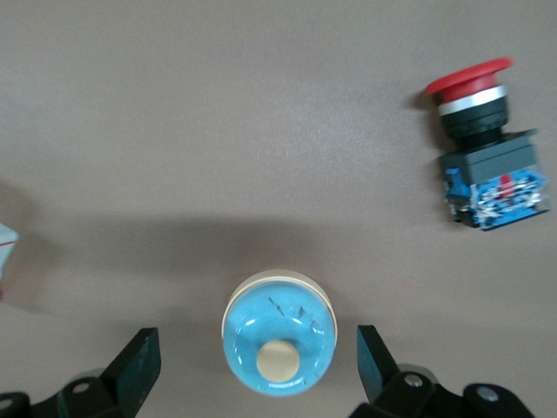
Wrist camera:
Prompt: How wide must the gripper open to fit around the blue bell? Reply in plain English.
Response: About 5.8 cm across.

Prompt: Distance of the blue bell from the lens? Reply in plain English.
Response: 15.6 cm or so.

